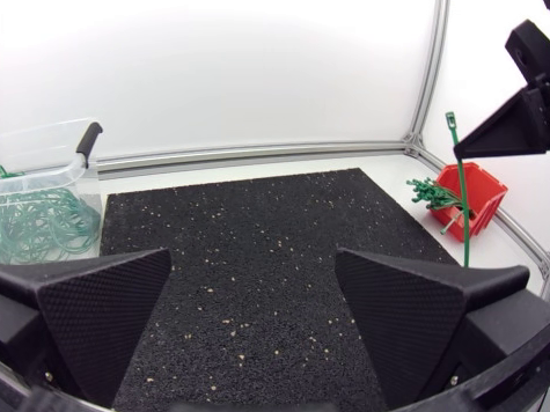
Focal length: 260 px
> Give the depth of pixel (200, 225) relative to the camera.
~420 mm
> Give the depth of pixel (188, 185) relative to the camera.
~503 mm
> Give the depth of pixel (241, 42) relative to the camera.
~487 mm
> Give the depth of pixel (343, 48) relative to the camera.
~584 mm
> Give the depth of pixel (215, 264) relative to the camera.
~362 mm
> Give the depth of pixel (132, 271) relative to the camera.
~73 mm
